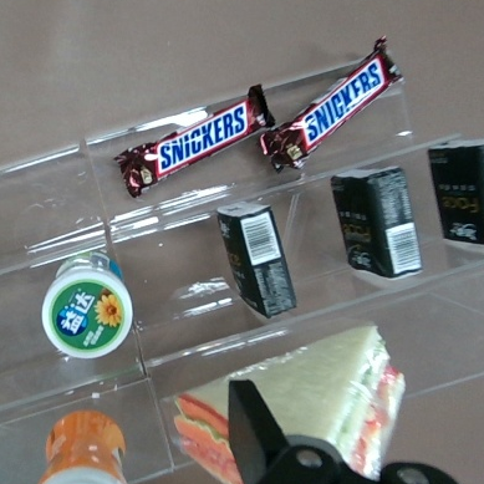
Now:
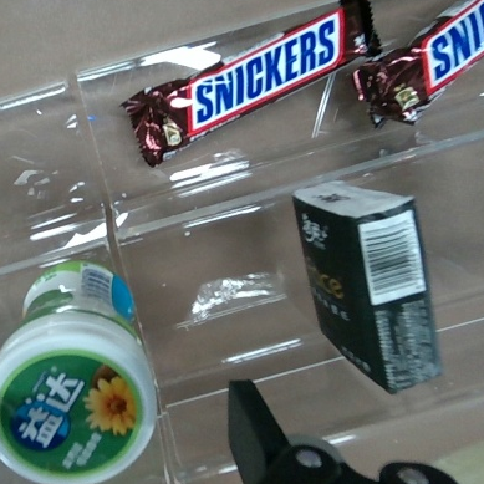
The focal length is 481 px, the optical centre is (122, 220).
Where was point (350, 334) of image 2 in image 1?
[246, 287]
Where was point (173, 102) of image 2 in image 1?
[146, 157]
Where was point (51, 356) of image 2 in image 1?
[77, 283]
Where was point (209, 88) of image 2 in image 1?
[168, 148]
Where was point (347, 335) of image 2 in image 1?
[245, 288]
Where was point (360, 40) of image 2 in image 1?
[260, 118]
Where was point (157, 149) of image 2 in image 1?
[137, 186]
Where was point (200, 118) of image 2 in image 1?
[163, 166]
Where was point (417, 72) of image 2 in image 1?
[298, 137]
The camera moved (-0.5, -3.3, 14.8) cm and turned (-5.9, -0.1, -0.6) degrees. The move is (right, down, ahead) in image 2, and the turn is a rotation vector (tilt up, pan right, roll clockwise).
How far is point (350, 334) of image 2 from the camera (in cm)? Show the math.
In image 1: (246, 287)
Lens distortion: small
Without the rotation = (246, 287) rotated by (5.9, 0.1, 0.6) degrees = (245, 238)
Disparity in x = 245 − 350 = -105 px
Pixels from centre = 245 − 122 = 123 px
Depth = (focal length × move right − pixels from centre × move ahead) ÷ disparity = (481 × (-0.5) − 123 × 14.8) ÷ (-105) = (-240.5 − 1820.4) ÷ (-105) = -2060.9 ÷ (-105) = 19.6 cm
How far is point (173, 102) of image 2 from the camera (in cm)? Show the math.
In image 1: (146, 157)
Lens distortion: small
Without the rotation = (146, 157) rotated by (5.9, 0.1, 0.6) degrees = (148, 106)
Disparity in x = 148 − 173 = -25 px
Pixels from centre = 148 − 122 = 26 px
Depth = (focal length × move right − pixels from centre × move ahead) ÷ disparity = (481 × (-0.5) − 26 × 14.8) ÷ (-25) = (-240.5 − 384.8) ÷ (-25) = -625.3 ÷ (-25) = 25.0 cm
